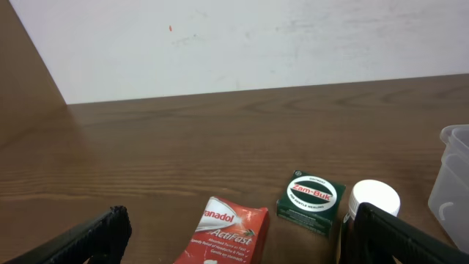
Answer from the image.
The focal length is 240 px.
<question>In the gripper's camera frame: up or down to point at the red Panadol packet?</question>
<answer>down</answer>
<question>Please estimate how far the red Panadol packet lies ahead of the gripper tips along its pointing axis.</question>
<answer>90 millimeters</answer>
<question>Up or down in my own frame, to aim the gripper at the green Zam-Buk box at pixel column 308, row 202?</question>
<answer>down</answer>
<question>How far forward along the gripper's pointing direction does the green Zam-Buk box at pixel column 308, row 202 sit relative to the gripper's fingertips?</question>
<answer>134 millimeters</answer>
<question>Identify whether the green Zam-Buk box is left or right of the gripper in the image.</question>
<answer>right</answer>
